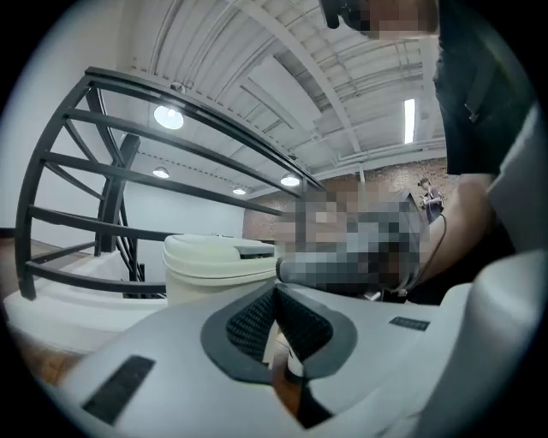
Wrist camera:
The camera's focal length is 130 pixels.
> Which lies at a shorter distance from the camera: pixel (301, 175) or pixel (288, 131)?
Pixel (301, 175).
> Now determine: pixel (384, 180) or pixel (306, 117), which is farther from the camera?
Pixel (384, 180).
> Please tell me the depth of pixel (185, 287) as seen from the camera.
0.5 feet.
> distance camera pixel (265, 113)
8.4 feet.
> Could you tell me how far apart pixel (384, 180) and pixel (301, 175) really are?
12.8 feet.
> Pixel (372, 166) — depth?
11.0 feet.
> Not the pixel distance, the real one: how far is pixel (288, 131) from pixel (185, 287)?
12.7 feet.
